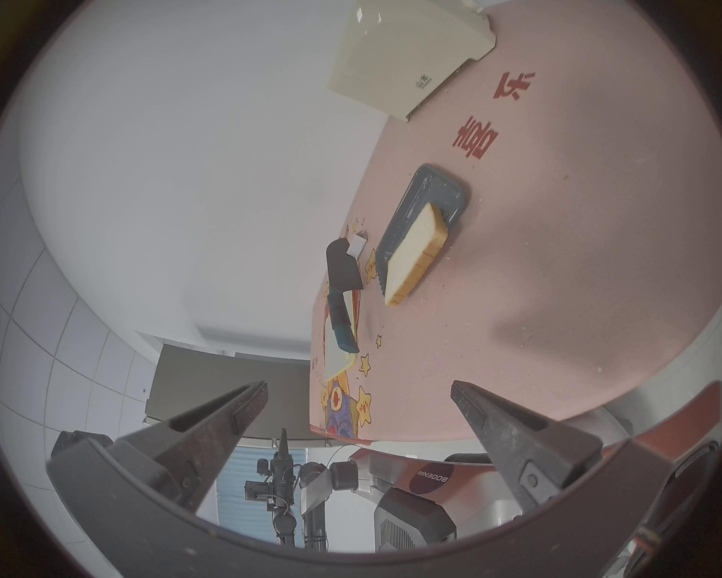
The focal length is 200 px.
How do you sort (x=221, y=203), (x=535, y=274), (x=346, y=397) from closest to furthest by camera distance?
(x=535, y=274) < (x=346, y=397) < (x=221, y=203)

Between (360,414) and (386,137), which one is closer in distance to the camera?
(360,414)

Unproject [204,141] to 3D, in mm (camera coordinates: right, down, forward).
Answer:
(-430, -404, 363)

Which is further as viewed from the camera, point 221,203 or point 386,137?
point 221,203

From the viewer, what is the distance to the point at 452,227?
0.557ft

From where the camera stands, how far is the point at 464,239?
15.6 cm

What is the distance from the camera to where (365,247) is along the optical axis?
1.282 ft

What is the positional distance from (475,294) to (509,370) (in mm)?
61

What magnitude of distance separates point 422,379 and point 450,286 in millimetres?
94

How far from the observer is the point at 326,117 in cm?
38.2

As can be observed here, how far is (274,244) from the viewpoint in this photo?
2.225ft

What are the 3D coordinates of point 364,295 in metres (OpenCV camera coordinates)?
(0.008, 0.014, 0.353)

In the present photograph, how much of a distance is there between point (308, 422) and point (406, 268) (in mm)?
1187

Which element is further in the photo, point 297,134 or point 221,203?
point 221,203

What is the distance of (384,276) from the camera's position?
0.27 meters

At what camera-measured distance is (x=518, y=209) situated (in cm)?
10.8

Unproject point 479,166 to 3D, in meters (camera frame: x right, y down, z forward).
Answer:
(0.107, -0.110, 0.142)

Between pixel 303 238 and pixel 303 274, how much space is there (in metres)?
0.19

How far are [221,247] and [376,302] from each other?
0.69 meters

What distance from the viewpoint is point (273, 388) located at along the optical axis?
3.342 ft

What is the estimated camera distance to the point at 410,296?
222mm

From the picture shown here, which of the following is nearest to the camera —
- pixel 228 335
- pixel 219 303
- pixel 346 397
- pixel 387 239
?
pixel 387 239

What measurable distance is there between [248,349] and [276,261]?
1094 millimetres
